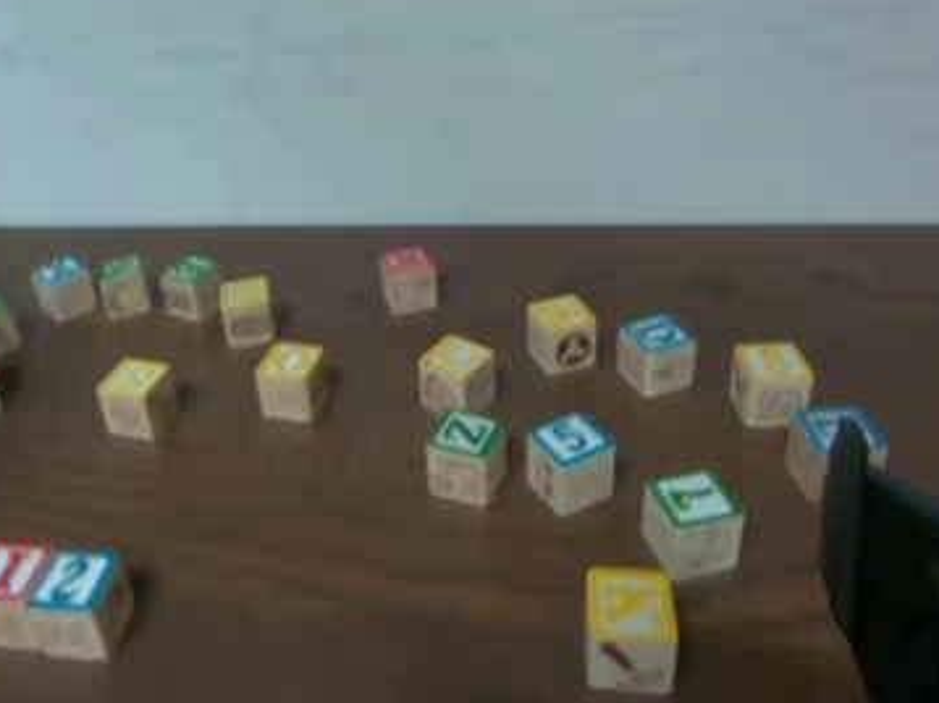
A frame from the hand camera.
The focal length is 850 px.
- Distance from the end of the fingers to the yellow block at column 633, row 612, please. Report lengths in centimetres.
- about 25.6 centimetres
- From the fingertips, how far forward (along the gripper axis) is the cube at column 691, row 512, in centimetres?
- about 20.3 centimetres
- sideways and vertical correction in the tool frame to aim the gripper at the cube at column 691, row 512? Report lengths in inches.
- right: 5.1 inches, down: 6.8 inches
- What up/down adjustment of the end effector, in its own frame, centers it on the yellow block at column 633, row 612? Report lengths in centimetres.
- down: 17.9 centimetres
